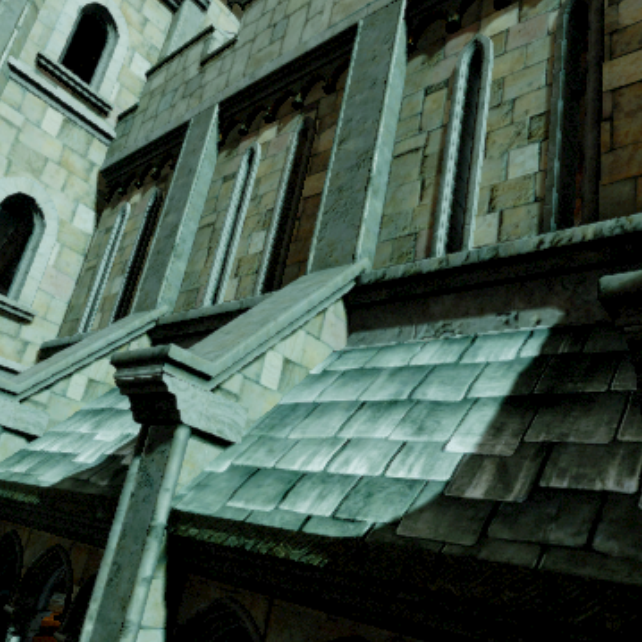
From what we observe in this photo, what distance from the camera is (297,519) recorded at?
292 centimetres

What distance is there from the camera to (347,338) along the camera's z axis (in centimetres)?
527

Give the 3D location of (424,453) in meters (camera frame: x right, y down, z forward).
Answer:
(0.55, 0.72, 3.05)

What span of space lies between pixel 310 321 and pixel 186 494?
188 centimetres

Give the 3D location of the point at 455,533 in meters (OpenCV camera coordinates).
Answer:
(0.57, 0.91, 2.41)

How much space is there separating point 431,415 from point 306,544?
1.08m

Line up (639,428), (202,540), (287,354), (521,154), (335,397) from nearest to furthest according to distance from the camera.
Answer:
(639,428) → (202,540) → (335,397) → (287,354) → (521,154)

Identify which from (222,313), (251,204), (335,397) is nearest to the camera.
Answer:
(335,397)

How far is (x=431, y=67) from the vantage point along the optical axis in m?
6.19

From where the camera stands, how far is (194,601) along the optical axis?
3.52 meters

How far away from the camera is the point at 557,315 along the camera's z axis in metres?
4.09

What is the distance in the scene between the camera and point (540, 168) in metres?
4.76

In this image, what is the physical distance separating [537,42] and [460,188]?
1.44 m

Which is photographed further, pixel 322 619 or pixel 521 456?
pixel 322 619

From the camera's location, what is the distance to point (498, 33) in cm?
576

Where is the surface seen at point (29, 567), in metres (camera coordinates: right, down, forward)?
(-2.59, 2.20, 4.86)

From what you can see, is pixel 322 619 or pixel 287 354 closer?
pixel 322 619

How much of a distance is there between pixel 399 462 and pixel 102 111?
10418 millimetres

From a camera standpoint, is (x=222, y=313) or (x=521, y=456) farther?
(x=222, y=313)

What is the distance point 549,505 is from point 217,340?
2.77 m

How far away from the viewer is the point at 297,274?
6185 millimetres

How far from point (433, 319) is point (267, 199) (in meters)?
3.26

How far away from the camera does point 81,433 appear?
5.65 meters
